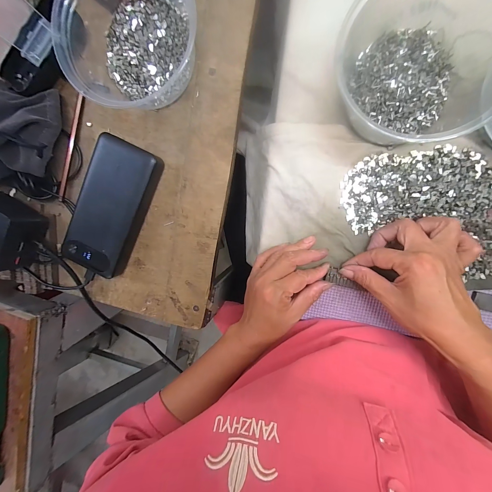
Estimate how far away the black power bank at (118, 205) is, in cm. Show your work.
Edges: (133, 145), (87, 269)
Actual span ≈ 15.6 cm
Apparent span = √((133 − 87)² + (269 − 145)²) = 132 px
Focal length ≈ 240 px
Depth = focal length × actual span ÷ apparent span = 240 × 15.6 ÷ 132 = 28.4 cm
